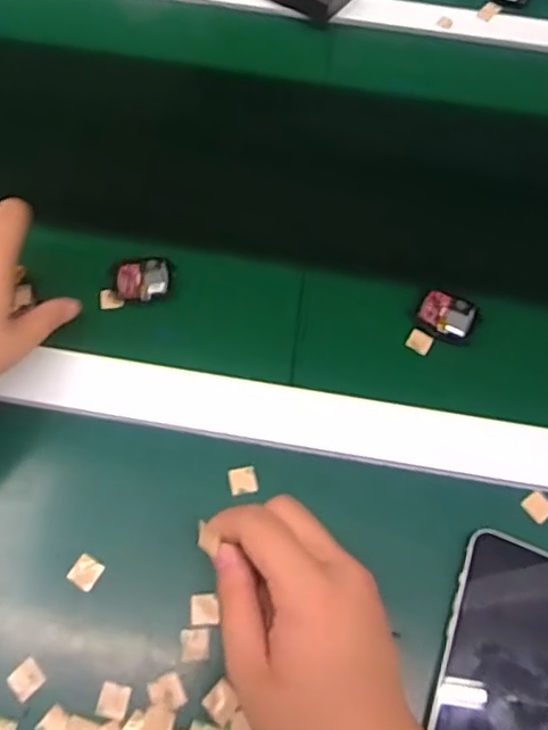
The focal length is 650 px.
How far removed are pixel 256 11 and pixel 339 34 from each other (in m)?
0.087

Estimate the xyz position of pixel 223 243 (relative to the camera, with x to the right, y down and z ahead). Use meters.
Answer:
(-0.091, -0.217, 1.125)

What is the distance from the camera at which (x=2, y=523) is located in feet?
1.280

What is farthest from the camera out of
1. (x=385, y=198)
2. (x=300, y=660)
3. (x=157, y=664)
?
(x=385, y=198)

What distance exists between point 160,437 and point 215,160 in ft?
2.521

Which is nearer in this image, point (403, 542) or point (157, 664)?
point (157, 664)

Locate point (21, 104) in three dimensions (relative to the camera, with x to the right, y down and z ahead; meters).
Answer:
(-0.388, -0.400, 0.933)

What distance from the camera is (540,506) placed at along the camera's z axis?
1.416ft

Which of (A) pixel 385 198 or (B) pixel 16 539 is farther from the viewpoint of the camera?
(A) pixel 385 198

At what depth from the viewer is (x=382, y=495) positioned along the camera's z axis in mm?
430

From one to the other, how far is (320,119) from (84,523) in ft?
2.710

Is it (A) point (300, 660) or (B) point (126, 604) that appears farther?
(B) point (126, 604)

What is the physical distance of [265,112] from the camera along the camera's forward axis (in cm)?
103.7

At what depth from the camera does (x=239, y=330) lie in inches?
18.28

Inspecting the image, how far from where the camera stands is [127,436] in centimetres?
41.7

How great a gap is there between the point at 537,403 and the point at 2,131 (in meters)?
0.844

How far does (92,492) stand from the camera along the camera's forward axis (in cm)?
40.3

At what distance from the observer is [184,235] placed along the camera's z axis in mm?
1124

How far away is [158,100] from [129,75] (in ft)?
0.199

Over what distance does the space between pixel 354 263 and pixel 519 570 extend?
0.756 metres

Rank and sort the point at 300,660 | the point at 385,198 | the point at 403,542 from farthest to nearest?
the point at 385,198 → the point at 403,542 → the point at 300,660

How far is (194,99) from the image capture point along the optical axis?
3.343 ft

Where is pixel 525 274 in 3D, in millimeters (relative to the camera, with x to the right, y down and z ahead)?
(362, -135, 950)
